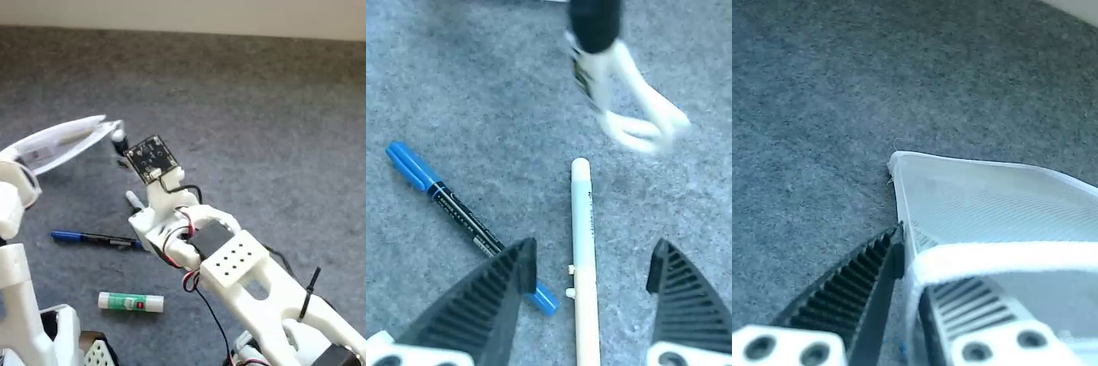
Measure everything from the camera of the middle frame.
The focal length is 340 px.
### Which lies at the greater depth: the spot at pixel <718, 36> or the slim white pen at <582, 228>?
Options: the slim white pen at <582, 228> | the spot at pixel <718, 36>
the spot at pixel <718, 36>

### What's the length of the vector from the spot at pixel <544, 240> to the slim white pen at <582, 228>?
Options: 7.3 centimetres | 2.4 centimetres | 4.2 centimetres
2.4 centimetres

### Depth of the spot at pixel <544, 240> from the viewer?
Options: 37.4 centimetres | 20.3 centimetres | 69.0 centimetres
20.3 centimetres

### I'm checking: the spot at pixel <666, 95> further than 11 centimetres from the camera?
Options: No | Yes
Yes

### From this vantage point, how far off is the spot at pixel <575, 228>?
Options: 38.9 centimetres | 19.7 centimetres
19.7 centimetres

